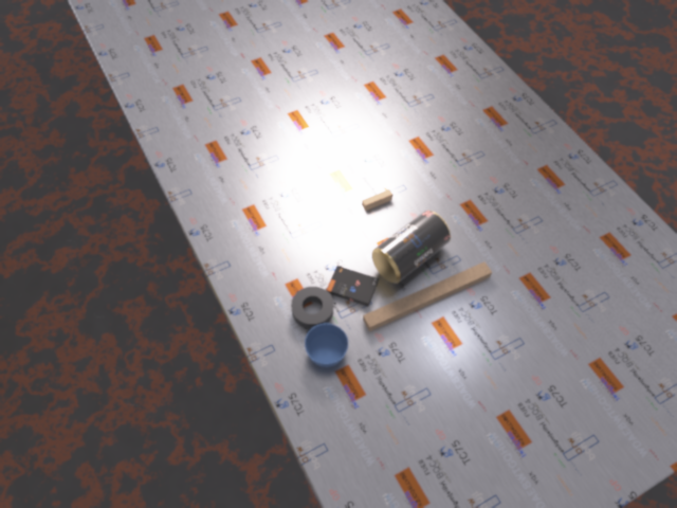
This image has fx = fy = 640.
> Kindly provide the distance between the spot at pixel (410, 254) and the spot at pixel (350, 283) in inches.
4.2 inches.
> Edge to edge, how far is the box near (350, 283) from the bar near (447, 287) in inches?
0.6 inches.
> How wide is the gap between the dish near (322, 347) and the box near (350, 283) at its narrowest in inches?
2.4 inches.
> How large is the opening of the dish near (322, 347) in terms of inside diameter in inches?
2.5 inches.
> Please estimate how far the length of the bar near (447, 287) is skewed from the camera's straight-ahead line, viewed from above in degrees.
63 deg.
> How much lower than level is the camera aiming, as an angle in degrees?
57 deg.
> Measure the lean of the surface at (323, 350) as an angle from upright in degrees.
90 deg.
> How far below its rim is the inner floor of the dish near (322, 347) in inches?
0.8 inches.
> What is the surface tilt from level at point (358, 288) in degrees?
0 deg.
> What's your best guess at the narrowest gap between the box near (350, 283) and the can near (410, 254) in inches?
0.4 inches.
